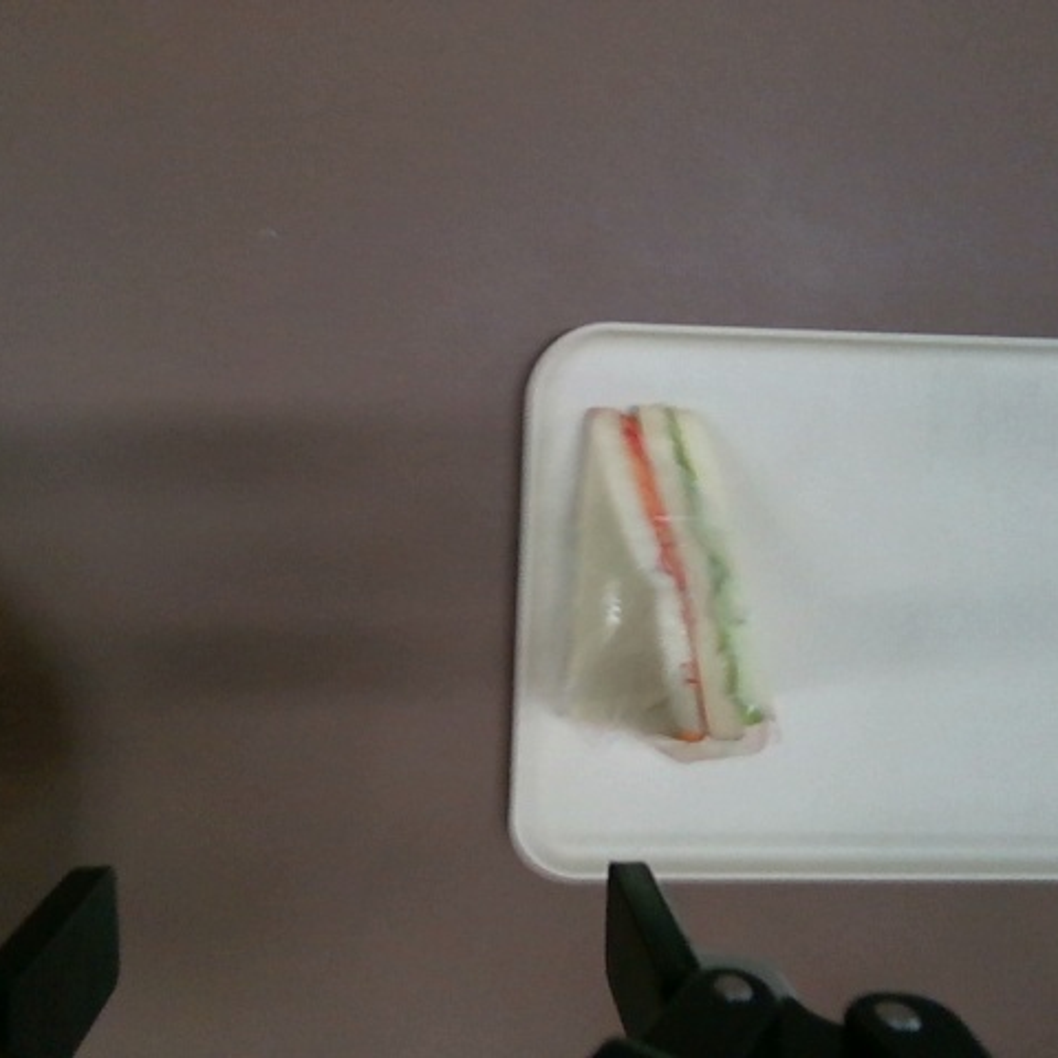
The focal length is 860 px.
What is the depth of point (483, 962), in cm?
43.9
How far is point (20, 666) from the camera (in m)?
0.40
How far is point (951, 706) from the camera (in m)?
0.41
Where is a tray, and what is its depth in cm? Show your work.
Position in the image: (964, 728)
Edge pixels: (846, 333), (846, 880)
Span in pixels = 880 − 333 = 547 px
Actual span ≈ 27.1 cm
Depth = focal length × actual span / span in pixels = 860 × 27.1 / 547 = 42.6 cm
